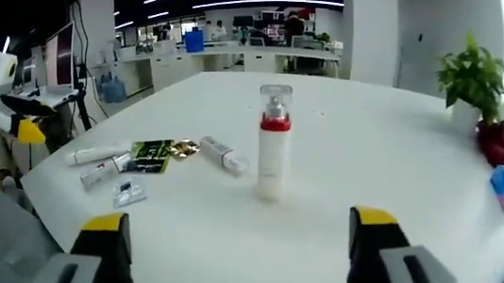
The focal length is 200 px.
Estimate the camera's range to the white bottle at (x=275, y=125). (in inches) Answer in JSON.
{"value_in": 9.1}
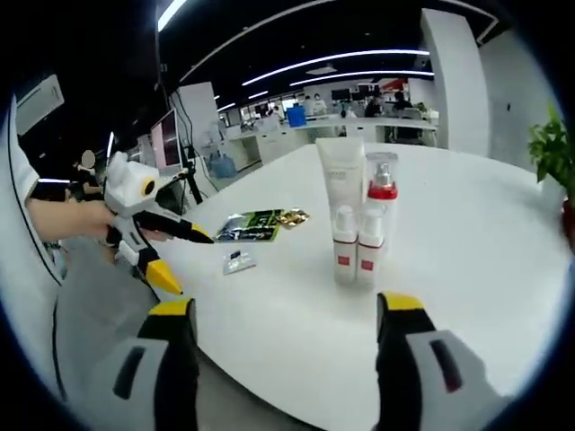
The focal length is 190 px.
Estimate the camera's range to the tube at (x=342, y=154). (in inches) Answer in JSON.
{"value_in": 8.3}
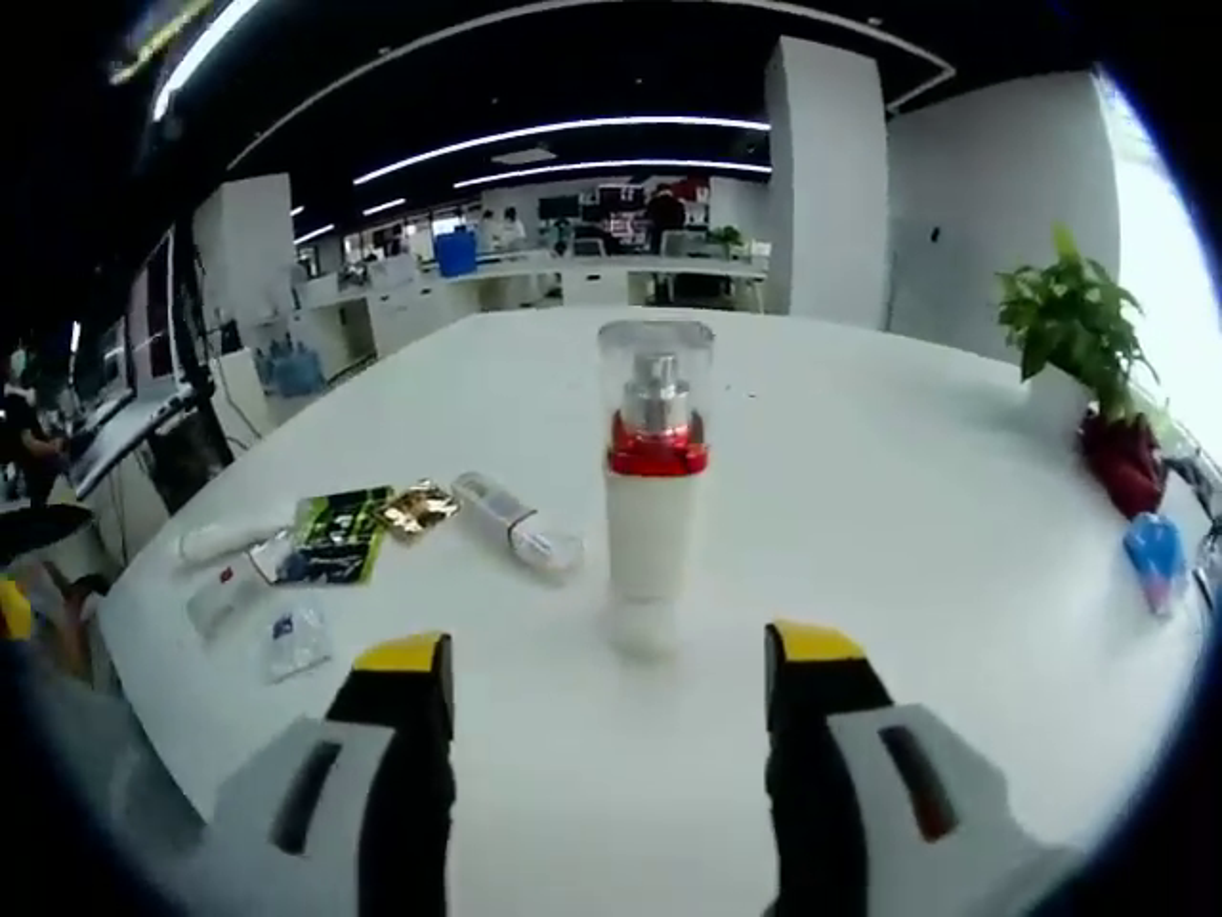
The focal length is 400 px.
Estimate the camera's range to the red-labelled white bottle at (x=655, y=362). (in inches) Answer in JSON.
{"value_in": 5.1}
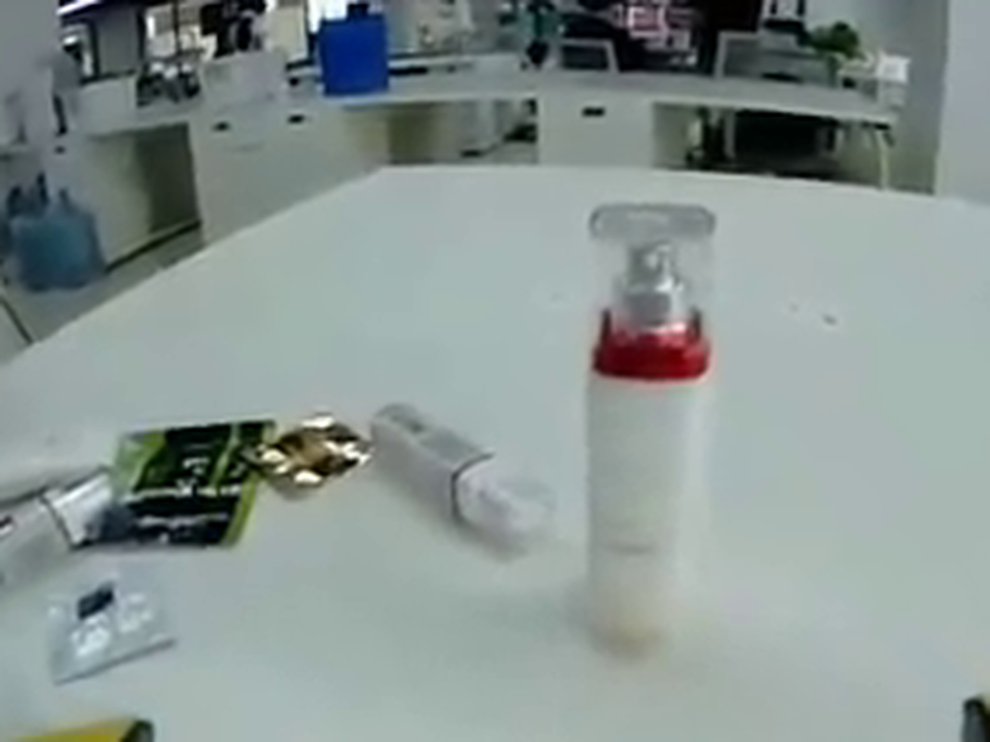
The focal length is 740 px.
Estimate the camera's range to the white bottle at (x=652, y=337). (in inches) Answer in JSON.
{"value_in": 9.0}
